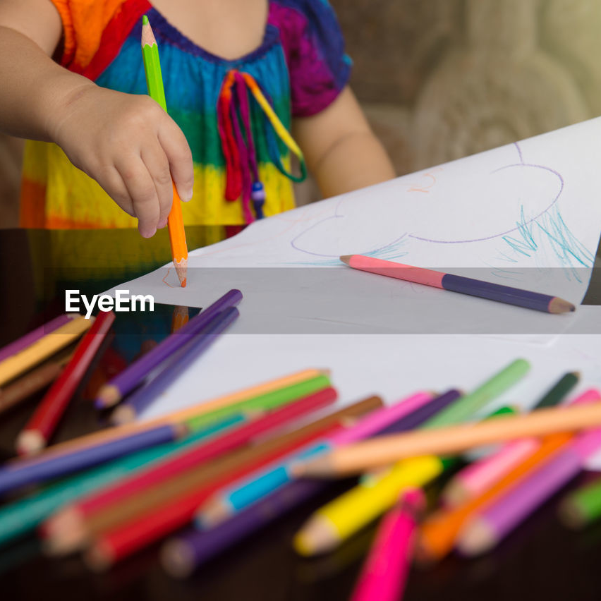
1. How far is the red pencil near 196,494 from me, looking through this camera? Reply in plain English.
The red pencil near 196,494 has a depth from the camera of 35.4 centimeters.
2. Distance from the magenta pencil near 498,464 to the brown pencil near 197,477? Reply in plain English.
The magenta pencil near 498,464 lies at a distance from the brown pencil near 197,477 of about 11.0 centimeters.
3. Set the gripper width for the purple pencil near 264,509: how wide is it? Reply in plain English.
The true width of the purple pencil near 264,509 is 0.8 centimeters.
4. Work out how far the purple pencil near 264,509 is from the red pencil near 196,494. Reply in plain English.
Straight-line distance, the purple pencil near 264,509 to the red pencil near 196,494: 2.4 centimeters.
